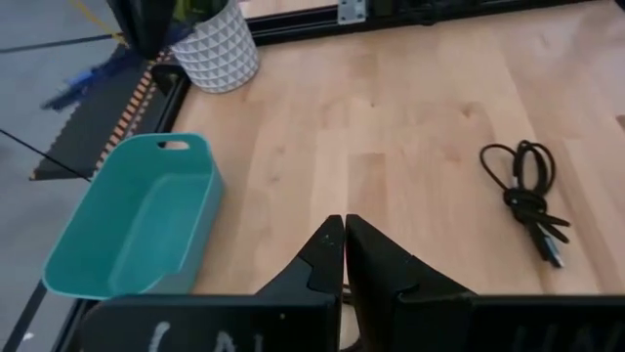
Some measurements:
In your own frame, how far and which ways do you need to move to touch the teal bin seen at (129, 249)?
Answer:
The displacement from the fingertips to the teal bin in the end-effector frame is 252 mm left, 170 mm down and 254 mm forward.
